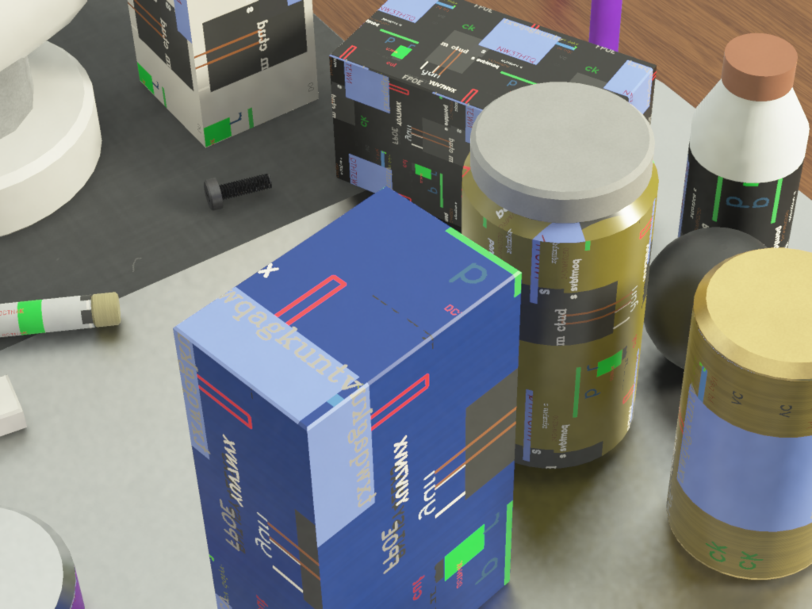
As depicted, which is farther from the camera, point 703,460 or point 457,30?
point 457,30

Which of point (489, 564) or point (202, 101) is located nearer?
point (489, 564)

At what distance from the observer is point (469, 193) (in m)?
0.65

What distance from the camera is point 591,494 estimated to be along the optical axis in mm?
715

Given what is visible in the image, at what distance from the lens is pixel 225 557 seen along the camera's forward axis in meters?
0.62

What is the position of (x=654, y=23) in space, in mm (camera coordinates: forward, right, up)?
(2001, 285, 322)

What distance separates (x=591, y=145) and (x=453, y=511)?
5.59 inches

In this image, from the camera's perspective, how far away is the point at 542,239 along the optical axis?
0.63 metres

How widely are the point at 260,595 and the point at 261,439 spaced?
0.09 metres

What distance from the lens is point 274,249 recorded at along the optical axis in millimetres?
824

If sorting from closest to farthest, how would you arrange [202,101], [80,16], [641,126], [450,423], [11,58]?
[450,423] → [641,126] → [11,58] → [202,101] → [80,16]

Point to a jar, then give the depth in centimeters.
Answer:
(572, 254), 63.3 centimeters

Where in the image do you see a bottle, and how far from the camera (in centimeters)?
[748,145], 73.2 centimeters

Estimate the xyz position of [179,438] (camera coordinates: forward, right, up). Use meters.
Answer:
(0.740, -0.096, -0.057)

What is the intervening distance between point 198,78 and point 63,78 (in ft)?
0.23

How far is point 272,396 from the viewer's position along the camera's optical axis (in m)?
0.53

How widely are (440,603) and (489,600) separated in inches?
1.43

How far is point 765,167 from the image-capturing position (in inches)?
29.00

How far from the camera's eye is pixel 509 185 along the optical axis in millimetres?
624
